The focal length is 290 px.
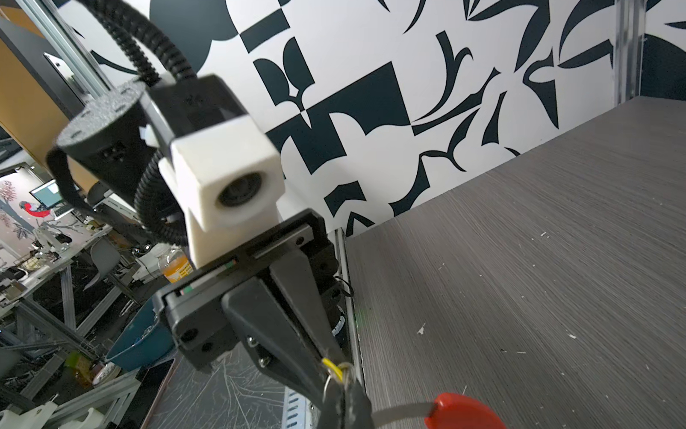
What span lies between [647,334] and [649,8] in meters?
0.651

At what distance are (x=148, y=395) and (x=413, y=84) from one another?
83.1 cm

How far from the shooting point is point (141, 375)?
2.034 feet

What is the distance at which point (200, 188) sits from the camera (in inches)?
3.65

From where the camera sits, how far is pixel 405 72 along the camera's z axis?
0.645 m

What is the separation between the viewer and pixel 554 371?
0.304 meters

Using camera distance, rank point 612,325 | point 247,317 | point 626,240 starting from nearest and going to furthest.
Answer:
point 247,317
point 612,325
point 626,240

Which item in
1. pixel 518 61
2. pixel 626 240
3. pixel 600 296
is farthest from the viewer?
pixel 518 61

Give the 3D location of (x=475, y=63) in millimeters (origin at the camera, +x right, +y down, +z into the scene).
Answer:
(289, -308, 647)

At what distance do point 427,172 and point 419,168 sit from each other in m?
0.023

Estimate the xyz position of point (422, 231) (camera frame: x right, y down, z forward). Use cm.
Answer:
(16.7, 3.5, 61.0)

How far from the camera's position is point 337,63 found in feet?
2.051

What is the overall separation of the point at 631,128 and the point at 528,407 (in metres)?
0.571

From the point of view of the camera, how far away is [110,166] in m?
0.155

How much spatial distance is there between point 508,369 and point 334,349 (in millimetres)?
301

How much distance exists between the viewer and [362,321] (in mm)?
484

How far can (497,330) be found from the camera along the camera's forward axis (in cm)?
36.7

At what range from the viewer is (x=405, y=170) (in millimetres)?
733

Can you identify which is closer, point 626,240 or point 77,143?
point 77,143

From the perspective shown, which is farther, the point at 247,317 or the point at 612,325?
the point at 612,325

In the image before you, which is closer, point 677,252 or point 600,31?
point 677,252

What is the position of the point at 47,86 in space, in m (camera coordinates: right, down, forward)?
(-0.530, -0.215, 0.531)

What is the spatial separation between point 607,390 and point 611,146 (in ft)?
1.525
